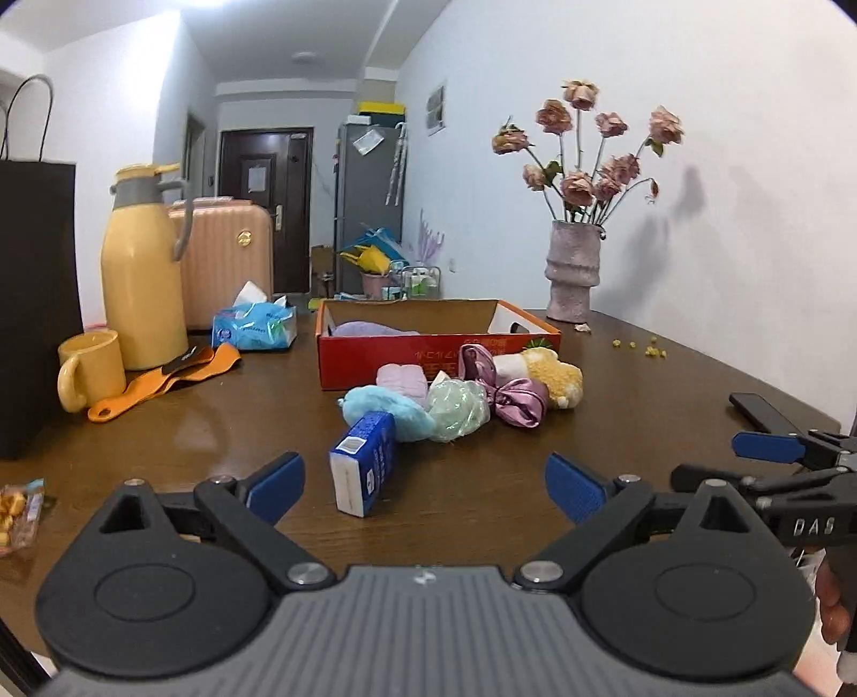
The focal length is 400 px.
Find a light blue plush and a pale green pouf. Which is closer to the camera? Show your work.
Light blue plush: pixel (388, 405), depth ~ 33.0 cm
Pale green pouf: pixel (458, 410), depth ~ 37.4 cm
Depths: 33.0 < 37.4
Answer: light blue plush
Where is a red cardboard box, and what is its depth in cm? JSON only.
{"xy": [440, 349], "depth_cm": 50.1}
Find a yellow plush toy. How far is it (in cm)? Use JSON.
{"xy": [555, 376], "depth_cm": 45.4}
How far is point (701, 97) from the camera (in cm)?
61.1
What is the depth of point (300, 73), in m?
3.45
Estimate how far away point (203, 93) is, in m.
2.90
